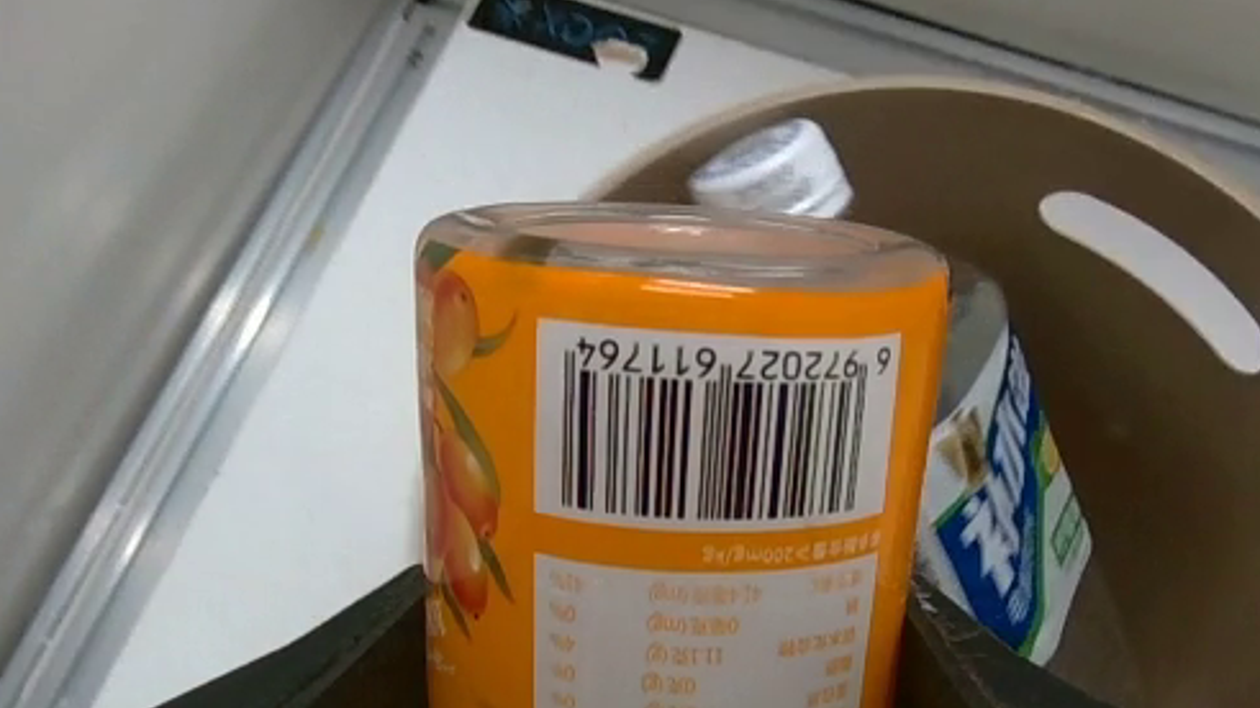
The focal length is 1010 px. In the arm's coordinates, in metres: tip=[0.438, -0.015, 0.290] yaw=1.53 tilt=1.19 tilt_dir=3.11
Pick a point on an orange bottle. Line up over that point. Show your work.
Orange bottle: at (678, 396)
Spot straight below the gripper: (665, 595)
Gap right in the picture ≈ 0.004 m
Gap up in the picture ≈ 0.007 m
Picture right, in the arm's axes = (cos(yaw), sin(yaw)) = (cos(1.53), sin(1.53)) = (0.041, 0.999)
Picture up, in the arm's axes = (-sin(yaw), cos(yaw)) = (-0.999, 0.041)
Move = gap right × picture right + gap up × picture up = 0.004 × (0.041, 0.999) + 0.007 × (-0.999, 0.041) = (-0.007, 0.004) m
Goal = tip + move = (0.438, -0.015) + (-0.007, 0.004) = (0.431, -0.011) m
Distance to move = √((-0.007)² + 0.004²) = 0.008 m
Lined up before the move (within 0.02 m)? 0.008 < 0.02, so yes
